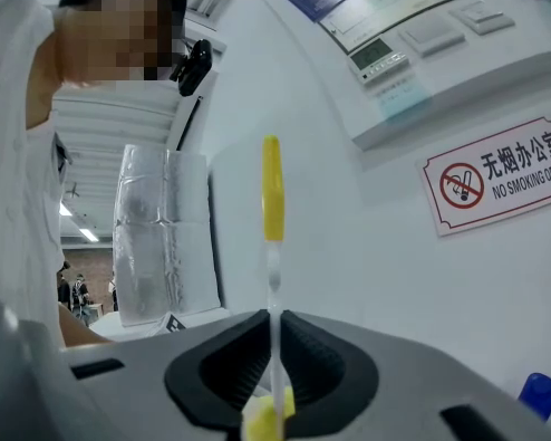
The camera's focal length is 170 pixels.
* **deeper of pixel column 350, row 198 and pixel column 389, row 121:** pixel column 350, row 198
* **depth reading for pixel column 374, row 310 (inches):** 9.4
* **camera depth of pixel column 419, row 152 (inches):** 8.0
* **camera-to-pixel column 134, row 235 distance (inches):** 18.7
